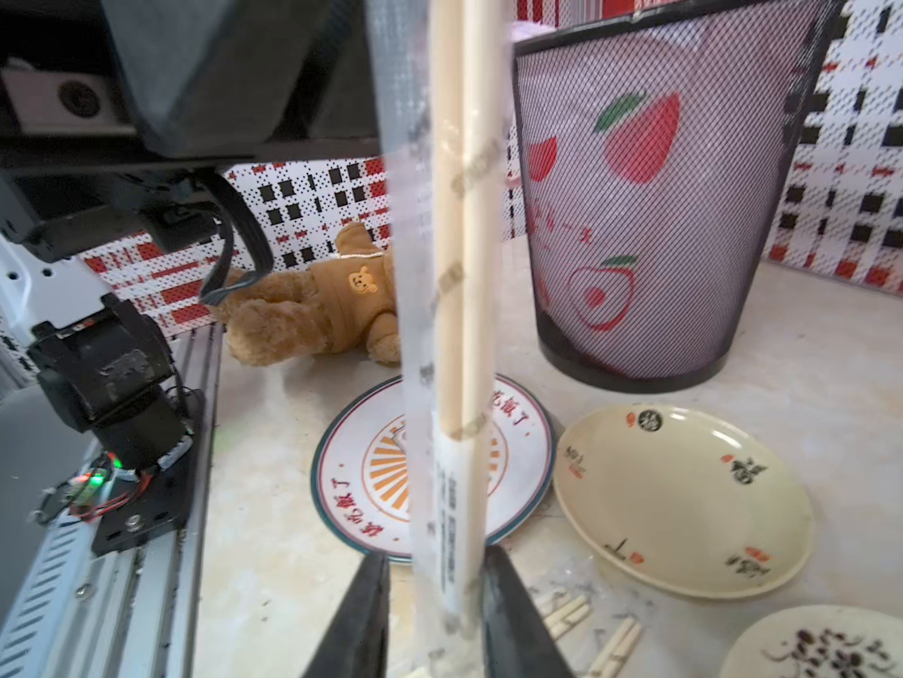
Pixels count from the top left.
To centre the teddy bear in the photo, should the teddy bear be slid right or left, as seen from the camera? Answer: right
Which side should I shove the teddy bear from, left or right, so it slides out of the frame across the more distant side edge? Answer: left
